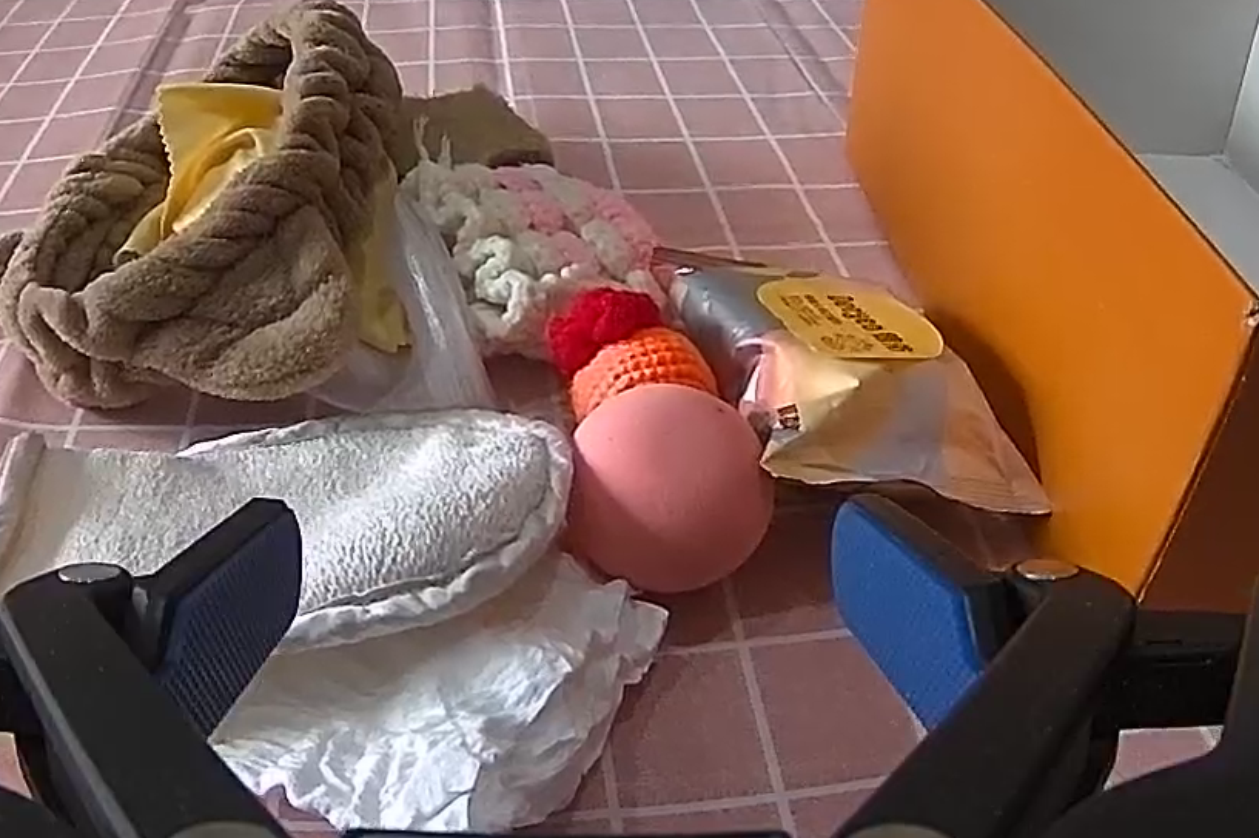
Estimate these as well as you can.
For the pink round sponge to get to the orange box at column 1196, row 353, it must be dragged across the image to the right.
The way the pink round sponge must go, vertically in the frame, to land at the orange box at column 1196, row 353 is up.
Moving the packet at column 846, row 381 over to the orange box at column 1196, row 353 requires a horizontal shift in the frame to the right.
